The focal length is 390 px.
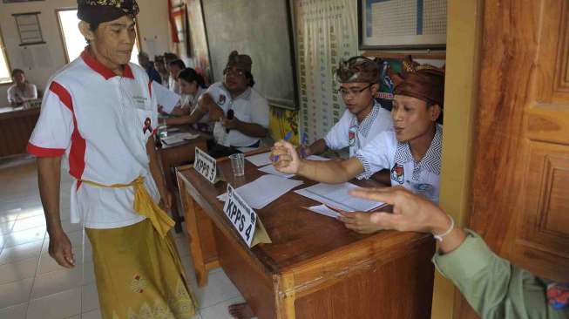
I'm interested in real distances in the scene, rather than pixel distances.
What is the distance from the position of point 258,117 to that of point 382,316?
80.3 inches

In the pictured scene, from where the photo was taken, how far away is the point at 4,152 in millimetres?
5848

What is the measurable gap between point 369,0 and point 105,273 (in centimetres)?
192

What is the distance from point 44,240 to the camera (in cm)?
323

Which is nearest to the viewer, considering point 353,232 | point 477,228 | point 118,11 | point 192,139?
point 477,228

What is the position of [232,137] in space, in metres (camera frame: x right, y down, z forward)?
(-0.43, -0.18, 3.17)

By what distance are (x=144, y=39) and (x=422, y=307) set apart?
753 centimetres

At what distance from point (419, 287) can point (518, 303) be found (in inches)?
22.2

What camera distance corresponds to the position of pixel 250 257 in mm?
1140

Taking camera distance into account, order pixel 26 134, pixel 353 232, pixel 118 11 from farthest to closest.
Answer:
1. pixel 26 134
2. pixel 118 11
3. pixel 353 232

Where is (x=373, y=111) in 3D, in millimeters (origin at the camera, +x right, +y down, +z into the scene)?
(455, -243, 1989)

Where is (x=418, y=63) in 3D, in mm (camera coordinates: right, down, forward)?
(647, -465, 1873)

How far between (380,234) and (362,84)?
0.99m

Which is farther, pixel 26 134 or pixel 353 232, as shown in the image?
pixel 26 134

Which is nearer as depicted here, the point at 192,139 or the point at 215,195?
the point at 215,195

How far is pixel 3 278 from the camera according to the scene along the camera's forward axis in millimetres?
2676

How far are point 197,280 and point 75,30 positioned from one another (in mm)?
6732

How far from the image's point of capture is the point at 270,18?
11.0 feet

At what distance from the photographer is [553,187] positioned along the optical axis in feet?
2.70

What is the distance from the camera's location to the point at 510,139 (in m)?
0.86

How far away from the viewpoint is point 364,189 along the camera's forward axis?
810mm

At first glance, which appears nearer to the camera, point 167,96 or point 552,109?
point 552,109

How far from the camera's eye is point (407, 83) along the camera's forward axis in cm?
147
